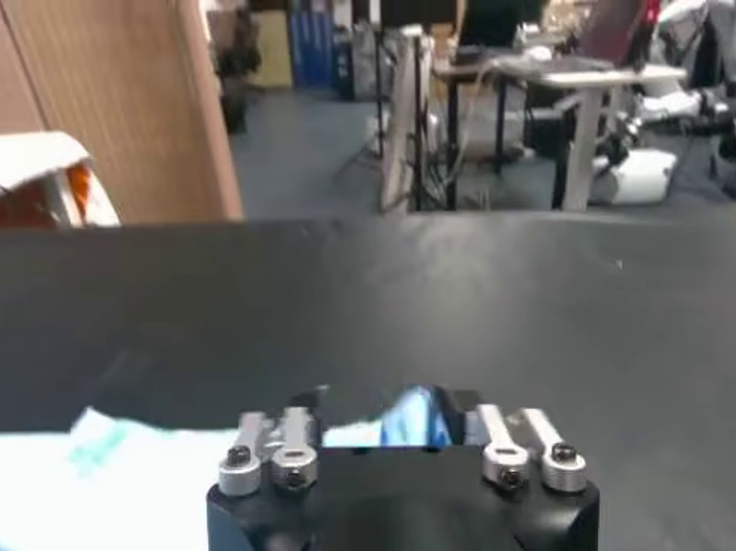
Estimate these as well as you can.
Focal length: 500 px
Input: Is pixel column 263, row 189 nearer the camera than pixel column 138, row 50, or is it the reverse?
Output: pixel column 138, row 50
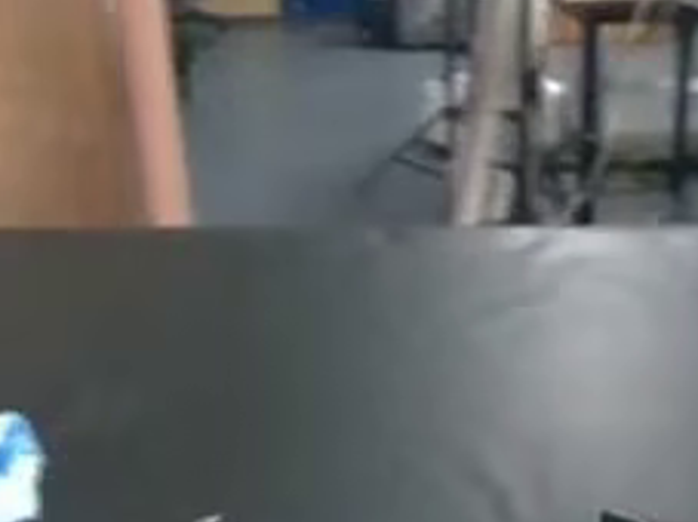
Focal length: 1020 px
Input: Is pixel column 66, row 449 nearer the camera than pixel column 499, row 244, or is it the reverse?
Output: pixel column 66, row 449
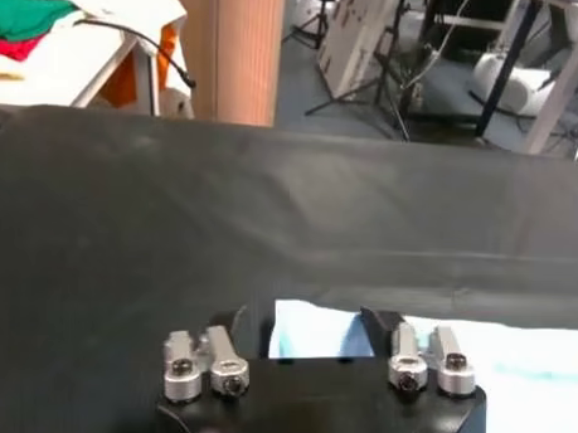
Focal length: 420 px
Input: Is pixel column 228, row 120 nearer the camera than pixel column 477, row 189, or is it the reverse?
Output: pixel column 477, row 189
